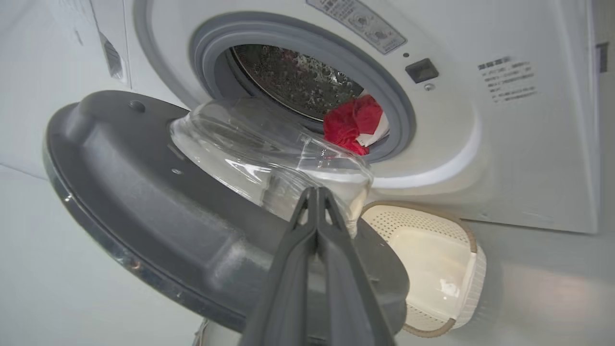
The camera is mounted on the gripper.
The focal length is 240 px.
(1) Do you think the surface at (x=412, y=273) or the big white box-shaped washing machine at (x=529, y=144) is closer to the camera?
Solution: The big white box-shaped washing machine at (x=529, y=144) is the nearer one.
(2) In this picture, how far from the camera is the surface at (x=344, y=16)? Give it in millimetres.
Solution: That's 193mm.
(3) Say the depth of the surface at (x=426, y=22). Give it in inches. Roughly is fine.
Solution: It's 7in away.
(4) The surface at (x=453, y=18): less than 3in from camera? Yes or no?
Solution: No.
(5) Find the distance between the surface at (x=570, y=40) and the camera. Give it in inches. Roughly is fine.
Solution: Looks like 5in.
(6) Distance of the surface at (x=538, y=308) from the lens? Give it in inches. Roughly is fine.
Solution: Roughly 15in.
